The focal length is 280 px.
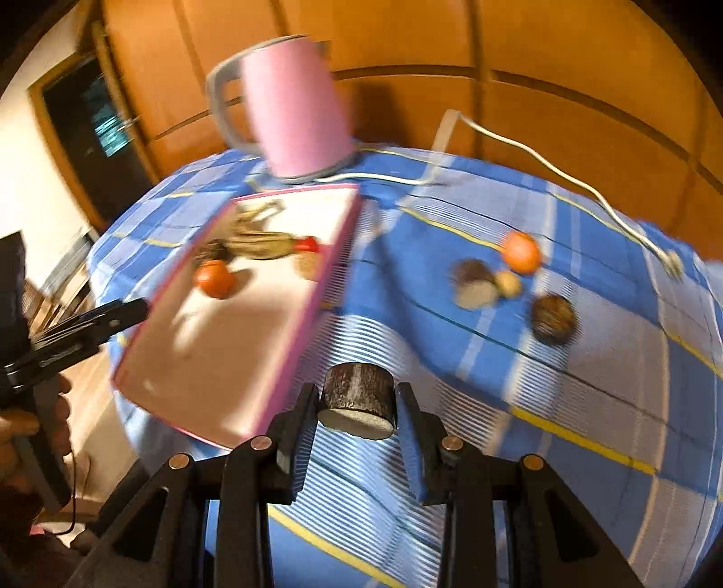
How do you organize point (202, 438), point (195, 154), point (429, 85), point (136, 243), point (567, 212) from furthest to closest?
point (195, 154), point (136, 243), point (429, 85), point (567, 212), point (202, 438)

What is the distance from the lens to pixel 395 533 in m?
0.119

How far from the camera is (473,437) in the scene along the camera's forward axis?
0.155 m

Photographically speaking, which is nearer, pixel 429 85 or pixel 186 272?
pixel 186 272

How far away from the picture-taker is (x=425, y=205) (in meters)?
0.302

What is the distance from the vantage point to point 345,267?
0.257m

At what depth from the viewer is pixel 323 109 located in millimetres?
312

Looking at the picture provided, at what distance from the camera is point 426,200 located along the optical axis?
30.8 centimetres

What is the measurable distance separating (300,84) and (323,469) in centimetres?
42.7

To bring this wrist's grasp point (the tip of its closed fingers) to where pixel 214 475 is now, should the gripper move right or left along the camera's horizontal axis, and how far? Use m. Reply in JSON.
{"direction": "left", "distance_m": 0.042}

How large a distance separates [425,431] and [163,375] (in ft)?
0.806

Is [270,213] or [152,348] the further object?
[270,213]

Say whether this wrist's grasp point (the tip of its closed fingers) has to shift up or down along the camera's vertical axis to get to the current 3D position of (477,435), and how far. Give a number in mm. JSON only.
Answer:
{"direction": "down", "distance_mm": 41}

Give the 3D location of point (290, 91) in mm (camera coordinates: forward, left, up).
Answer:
(278, 88, 303)

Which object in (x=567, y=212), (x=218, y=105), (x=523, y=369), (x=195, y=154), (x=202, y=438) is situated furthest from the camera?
(x=195, y=154)

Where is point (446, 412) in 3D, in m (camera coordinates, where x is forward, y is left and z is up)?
(0.167, -0.059, -0.063)

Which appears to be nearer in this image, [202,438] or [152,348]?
[202,438]

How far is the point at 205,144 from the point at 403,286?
96.2 centimetres

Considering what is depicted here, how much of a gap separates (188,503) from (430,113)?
53.1 centimetres

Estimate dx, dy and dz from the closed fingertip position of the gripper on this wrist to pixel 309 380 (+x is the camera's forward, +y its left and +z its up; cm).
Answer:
(6.5, 3.4, -1.0)

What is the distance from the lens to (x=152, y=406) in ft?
0.635

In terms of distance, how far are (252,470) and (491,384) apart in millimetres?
166

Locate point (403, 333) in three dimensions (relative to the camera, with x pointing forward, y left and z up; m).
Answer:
(0.189, -0.033, -0.012)

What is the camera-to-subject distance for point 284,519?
0.443ft

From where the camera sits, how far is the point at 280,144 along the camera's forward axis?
34.4 centimetres

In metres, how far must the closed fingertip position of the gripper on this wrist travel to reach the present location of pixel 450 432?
0.074

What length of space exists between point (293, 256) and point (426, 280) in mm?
136
